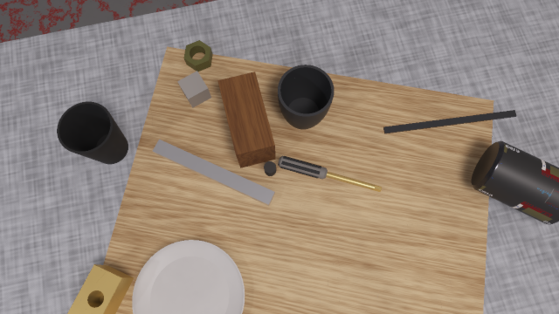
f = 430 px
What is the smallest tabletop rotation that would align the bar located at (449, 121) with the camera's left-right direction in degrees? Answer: roughly 8°
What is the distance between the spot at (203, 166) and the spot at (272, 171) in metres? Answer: roughly 0.098 meters
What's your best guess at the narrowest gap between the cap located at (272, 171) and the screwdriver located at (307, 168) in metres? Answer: roughly 0.004 meters
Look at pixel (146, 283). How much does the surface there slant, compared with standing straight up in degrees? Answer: roughly 71°
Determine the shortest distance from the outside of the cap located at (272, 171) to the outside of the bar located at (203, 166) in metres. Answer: roughly 0.019 meters
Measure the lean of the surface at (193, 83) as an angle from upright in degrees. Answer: roughly 90°
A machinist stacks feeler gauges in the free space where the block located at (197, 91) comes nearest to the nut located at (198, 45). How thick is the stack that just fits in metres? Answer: roughly 0.016 meters
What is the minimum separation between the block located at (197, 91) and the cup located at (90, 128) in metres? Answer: roughly 0.103 meters
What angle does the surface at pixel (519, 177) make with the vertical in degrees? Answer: roughly 70°
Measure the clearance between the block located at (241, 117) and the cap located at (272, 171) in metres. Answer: roughly 0.006 meters
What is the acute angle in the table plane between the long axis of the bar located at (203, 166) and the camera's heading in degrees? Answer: roughly 64°
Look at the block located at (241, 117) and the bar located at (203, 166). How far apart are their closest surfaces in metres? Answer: roughly 0.013 meters
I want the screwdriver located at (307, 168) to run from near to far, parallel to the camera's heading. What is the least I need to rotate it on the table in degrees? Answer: roughly 73°
